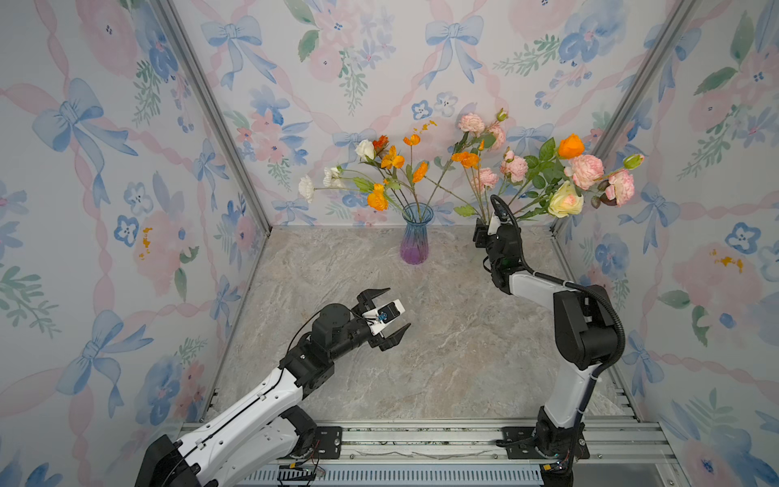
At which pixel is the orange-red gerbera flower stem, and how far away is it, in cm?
(379, 146), 88.3 cm
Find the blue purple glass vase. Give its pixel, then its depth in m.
(414, 250), 1.083 m
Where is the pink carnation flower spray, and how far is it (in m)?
(494, 138), 0.910 m
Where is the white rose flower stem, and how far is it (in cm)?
(365, 149), 83.8 cm
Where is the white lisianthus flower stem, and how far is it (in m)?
(335, 177), 0.813 m
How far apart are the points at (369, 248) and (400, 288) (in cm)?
21.9
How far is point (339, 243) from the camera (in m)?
1.185
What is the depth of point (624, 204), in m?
0.635
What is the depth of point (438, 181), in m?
0.956
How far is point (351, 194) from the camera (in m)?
1.149
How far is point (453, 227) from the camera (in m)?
1.248
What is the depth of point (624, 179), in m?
0.611
